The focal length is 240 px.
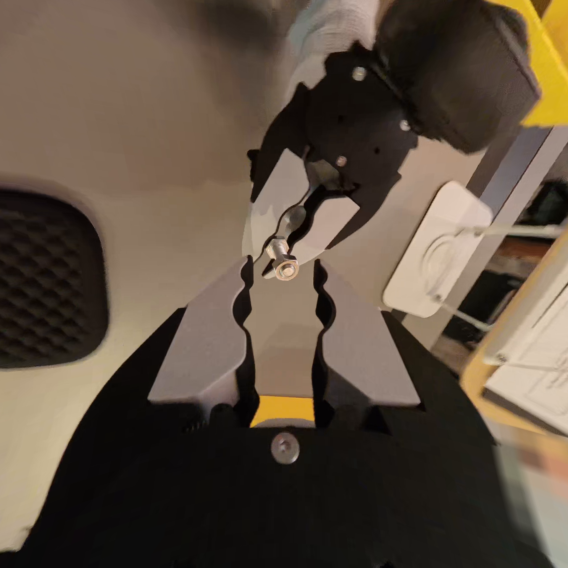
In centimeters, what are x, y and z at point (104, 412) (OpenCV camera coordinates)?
(-4.5, 3.2, 5.9)

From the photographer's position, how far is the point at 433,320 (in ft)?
1.681

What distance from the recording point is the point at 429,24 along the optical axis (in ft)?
0.244

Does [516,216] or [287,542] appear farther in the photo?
[516,216]

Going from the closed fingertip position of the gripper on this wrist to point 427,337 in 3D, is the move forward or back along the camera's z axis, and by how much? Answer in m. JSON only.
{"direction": "forward", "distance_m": 0.375}

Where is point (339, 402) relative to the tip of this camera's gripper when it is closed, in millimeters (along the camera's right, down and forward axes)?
(16, 50, -82)

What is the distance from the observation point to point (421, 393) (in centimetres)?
6.4

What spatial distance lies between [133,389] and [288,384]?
39.8cm

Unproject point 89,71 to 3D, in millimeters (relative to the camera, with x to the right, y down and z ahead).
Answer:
(-165, -180, 202)

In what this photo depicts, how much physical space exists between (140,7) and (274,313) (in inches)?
13.28

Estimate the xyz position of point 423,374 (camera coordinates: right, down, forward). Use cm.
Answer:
(4.0, 2.6, 6.9)

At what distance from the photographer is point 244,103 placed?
0.249 m

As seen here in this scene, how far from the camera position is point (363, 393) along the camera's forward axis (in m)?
0.064

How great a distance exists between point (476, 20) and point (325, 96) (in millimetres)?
84

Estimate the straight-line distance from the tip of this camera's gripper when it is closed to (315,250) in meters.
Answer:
0.044

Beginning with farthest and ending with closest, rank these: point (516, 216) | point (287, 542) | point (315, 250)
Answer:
point (516, 216), point (315, 250), point (287, 542)

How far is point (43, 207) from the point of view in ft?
0.694

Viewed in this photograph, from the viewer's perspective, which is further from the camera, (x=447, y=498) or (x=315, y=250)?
(x=315, y=250)

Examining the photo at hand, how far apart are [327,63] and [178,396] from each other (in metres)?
0.172

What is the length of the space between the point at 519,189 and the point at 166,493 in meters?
0.654

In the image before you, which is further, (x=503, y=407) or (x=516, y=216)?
(x=516, y=216)

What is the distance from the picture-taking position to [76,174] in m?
0.224

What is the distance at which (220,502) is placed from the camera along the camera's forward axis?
0.042m

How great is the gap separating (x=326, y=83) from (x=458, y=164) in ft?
1.180

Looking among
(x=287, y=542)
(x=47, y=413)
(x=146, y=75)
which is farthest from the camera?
(x=47, y=413)

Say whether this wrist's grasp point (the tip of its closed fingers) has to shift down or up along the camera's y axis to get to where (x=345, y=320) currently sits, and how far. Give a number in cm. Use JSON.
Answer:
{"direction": "down", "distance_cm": 2.9}

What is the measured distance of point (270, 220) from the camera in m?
0.170
